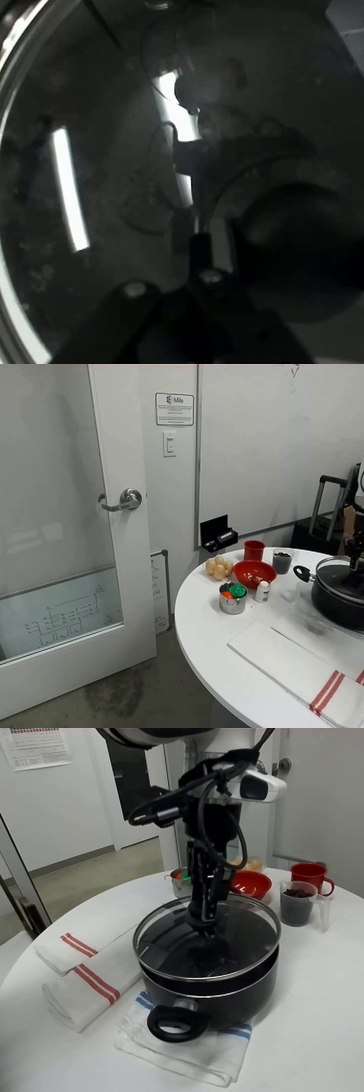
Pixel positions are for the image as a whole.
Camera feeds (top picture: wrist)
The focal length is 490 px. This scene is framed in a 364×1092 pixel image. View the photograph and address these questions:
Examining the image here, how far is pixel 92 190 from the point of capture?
0.689 ft

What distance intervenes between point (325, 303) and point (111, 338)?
0.080 meters

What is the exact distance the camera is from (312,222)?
151mm

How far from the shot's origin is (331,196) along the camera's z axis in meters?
0.155

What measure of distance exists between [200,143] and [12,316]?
0.108 m

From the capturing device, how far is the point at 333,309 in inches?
6.06

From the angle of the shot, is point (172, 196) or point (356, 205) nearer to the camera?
point (356, 205)

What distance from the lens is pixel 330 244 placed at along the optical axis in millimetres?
151

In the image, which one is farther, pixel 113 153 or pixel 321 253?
pixel 113 153

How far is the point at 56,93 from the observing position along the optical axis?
20.8 cm

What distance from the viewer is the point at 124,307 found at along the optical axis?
0.111 metres

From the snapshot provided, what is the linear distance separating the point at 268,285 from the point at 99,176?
3.57 inches

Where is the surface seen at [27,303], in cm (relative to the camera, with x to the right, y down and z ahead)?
(-6.5, 5.2, 21.2)

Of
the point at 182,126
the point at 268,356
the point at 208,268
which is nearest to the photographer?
the point at 268,356

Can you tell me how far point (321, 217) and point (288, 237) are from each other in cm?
1.2

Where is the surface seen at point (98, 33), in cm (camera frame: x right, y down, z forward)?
(-3.4, -6.1, 20.5)

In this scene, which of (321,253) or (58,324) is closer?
(321,253)

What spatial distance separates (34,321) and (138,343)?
123mm

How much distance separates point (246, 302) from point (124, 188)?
0.106 meters

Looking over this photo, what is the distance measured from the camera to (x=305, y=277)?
152mm

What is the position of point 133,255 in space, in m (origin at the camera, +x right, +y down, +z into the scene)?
(-0.020, 0.031, 0.210)

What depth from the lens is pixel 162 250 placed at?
0.208 meters

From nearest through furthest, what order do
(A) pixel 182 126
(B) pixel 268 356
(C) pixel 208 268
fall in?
(B) pixel 268 356
(C) pixel 208 268
(A) pixel 182 126
